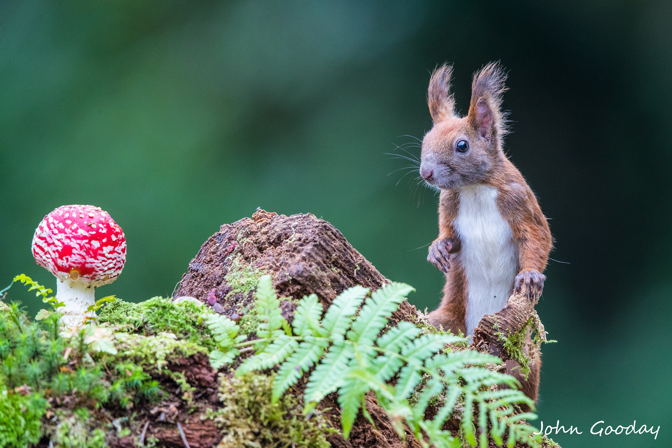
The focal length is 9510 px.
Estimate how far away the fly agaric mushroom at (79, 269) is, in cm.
597.5
